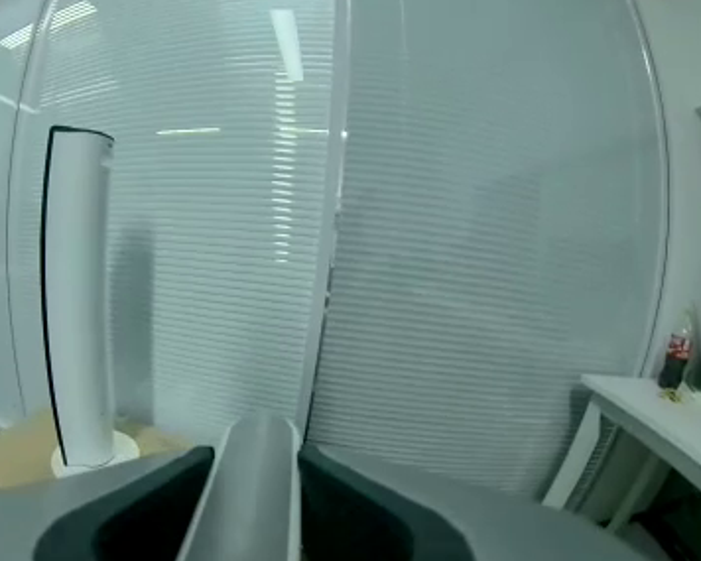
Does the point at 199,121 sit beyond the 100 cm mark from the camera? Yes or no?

no

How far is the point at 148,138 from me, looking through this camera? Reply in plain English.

It's about 69 cm away.

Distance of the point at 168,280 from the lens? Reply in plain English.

The camera is 74 cm from the point at 168,280.

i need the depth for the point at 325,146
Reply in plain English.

Maybe 75 cm.

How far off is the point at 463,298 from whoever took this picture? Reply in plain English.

Estimated at 82 cm.

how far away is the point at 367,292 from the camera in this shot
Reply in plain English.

The depth is 79 cm.

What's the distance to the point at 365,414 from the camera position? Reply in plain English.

Roughly 83 cm.

